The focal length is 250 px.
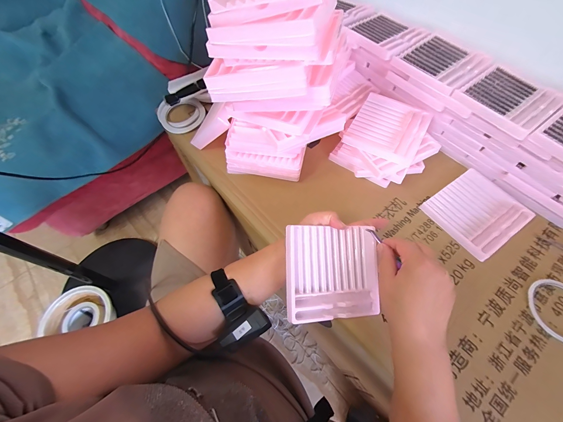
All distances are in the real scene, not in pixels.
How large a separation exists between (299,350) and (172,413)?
0.668m

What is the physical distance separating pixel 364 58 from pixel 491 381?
605mm

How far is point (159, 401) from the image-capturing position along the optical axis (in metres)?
0.239

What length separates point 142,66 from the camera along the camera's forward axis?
31.37 inches

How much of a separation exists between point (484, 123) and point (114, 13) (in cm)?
111.2

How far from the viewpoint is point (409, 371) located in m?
0.265

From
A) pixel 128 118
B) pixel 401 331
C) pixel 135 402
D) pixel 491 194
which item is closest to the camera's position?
pixel 135 402

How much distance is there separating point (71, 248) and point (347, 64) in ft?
3.879

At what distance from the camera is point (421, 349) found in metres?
0.264

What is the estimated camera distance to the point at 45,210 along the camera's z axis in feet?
2.493

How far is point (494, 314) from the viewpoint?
1.241 feet

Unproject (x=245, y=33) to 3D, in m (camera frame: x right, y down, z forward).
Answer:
(-0.041, -0.203, 0.288)

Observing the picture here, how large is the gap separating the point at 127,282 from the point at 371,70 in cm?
107.5

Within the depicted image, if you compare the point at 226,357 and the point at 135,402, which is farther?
the point at 226,357

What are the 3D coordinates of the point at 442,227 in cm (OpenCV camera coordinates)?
(28.6, 2.9, 44.9)

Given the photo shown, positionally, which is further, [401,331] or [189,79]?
[189,79]

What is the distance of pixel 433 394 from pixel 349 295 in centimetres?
14.0

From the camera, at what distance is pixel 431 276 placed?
280 mm

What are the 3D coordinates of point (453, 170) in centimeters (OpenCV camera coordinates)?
(34.7, -8.2, 50.8)

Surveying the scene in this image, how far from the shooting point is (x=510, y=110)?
42.1 centimetres

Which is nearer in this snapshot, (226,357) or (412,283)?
(412,283)

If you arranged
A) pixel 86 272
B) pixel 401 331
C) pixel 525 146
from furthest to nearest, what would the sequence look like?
pixel 86 272, pixel 525 146, pixel 401 331

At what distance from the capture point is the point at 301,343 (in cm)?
83.0
